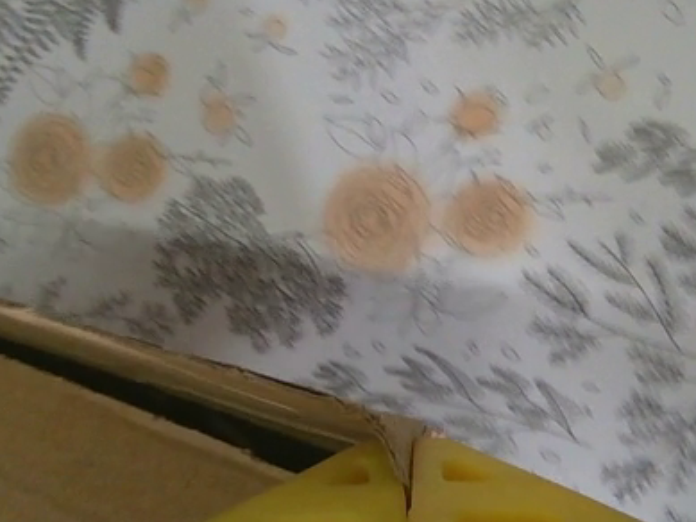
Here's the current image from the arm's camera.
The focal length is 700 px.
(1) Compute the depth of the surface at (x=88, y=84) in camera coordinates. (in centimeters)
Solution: 30.2
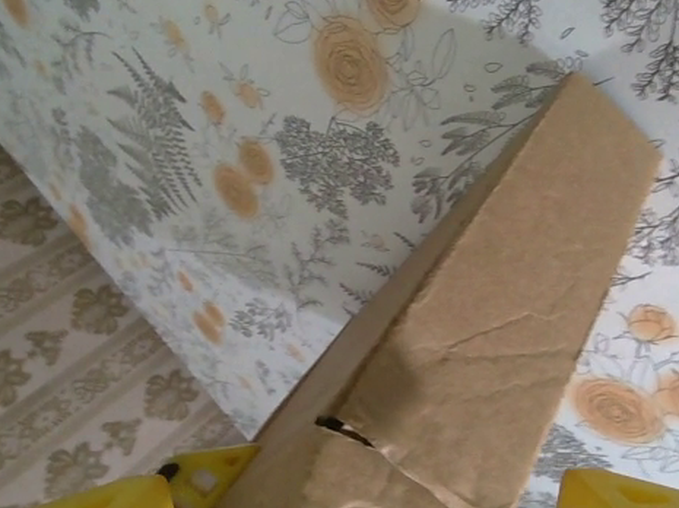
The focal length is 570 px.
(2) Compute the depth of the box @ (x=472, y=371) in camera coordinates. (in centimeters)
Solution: 11.4
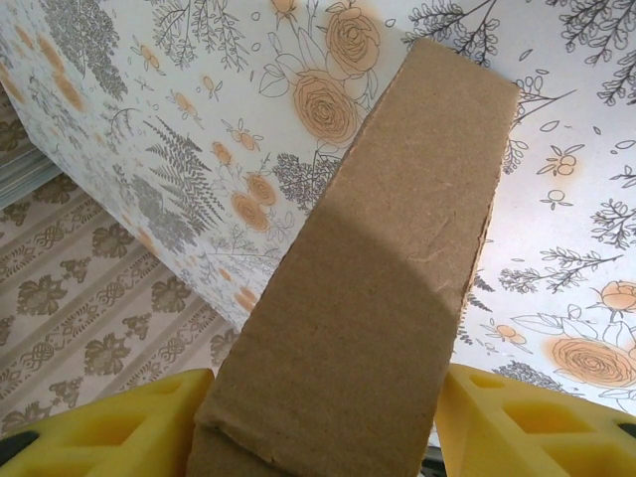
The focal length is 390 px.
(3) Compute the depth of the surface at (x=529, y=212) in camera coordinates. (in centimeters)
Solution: 16.7
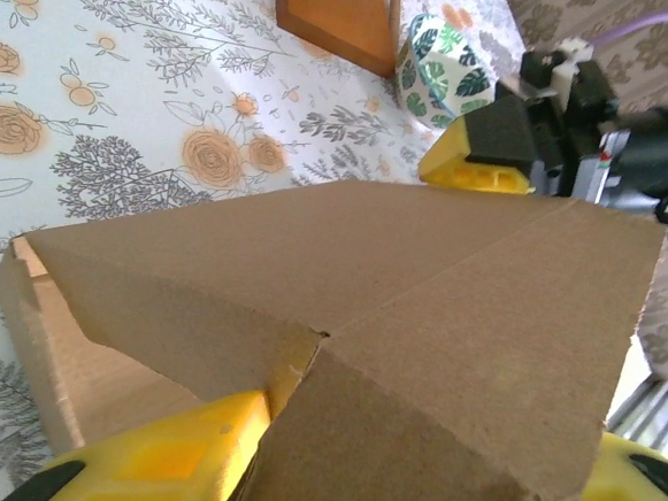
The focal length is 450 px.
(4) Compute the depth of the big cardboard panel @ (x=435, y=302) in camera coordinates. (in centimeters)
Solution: 9.6
